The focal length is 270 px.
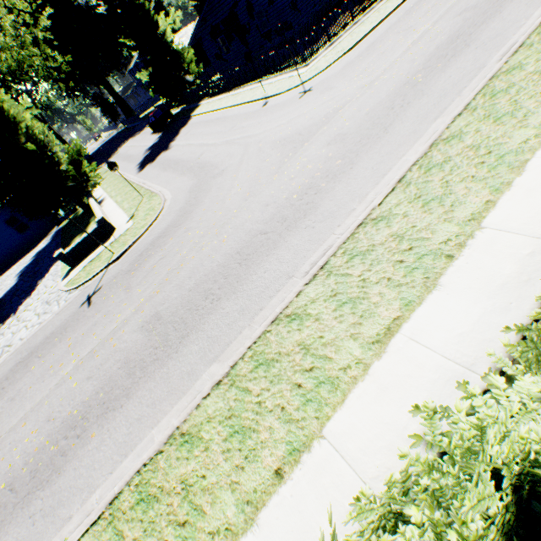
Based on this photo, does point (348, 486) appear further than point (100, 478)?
No

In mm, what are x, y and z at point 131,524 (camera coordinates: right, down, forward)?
(-2060, 3764, 4008)

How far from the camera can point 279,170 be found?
9.41 metres

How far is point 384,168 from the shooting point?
668 cm

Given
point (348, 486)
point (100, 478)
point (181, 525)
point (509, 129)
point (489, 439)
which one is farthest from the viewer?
point (509, 129)

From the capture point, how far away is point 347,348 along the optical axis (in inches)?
162

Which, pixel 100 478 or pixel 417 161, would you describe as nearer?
pixel 100 478

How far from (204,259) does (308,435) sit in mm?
5650

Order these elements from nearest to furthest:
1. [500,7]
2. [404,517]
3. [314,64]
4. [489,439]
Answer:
[489,439]
[404,517]
[500,7]
[314,64]

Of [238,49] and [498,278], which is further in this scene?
[238,49]

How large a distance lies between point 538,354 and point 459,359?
78cm

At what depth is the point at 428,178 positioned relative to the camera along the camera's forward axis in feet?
18.3

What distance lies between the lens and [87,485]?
16.3ft

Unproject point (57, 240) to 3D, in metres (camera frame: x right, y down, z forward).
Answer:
(-15.78, -2.22, 20.00)

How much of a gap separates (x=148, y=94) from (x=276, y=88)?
74934 mm

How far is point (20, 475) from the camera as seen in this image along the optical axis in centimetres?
597

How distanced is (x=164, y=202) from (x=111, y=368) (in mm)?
8657

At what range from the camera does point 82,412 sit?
630cm

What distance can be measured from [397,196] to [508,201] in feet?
5.92

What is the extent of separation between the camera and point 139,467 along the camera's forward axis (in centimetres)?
455

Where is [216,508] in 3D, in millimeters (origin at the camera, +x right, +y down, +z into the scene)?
(-715, 3168, 3602)

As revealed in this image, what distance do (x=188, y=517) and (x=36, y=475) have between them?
14.6 feet

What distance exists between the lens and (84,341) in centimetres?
834
